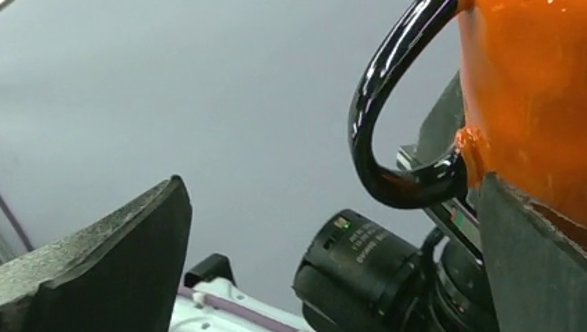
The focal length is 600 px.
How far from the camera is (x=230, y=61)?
85.6 cm

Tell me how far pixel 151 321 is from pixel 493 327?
172 mm

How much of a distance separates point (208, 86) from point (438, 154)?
0.675 metres

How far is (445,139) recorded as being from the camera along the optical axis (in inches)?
8.39

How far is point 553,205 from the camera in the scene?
0.142 metres

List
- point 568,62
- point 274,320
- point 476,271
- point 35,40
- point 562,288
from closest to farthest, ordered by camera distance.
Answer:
point 562,288 < point 568,62 < point 476,271 < point 274,320 < point 35,40

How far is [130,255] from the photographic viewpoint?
0.360ft

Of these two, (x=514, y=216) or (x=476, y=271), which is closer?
(x=514, y=216)

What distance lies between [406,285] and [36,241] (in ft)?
2.442

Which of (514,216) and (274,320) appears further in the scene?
(274,320)

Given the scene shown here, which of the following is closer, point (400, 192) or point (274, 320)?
point (400, 192)

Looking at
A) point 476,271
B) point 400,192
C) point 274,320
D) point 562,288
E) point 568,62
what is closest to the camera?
point 562,288

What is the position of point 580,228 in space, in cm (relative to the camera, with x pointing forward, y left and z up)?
(10.3, -5.1, -1.1)

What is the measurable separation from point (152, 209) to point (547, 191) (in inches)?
3.57

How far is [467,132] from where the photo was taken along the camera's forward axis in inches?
6.42

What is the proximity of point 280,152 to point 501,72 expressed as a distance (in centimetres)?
72.1

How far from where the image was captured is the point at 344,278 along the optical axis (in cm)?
29.5

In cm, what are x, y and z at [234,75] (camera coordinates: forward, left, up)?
(85.5, 8.2, 13.0)

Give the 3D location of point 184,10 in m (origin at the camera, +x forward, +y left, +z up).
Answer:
(0.865, 0.156, 0.226)

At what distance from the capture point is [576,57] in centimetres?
11.0

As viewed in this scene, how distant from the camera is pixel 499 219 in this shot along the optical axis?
5.03 inches

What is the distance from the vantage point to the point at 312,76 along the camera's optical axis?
0.840m

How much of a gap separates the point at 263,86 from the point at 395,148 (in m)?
0.205
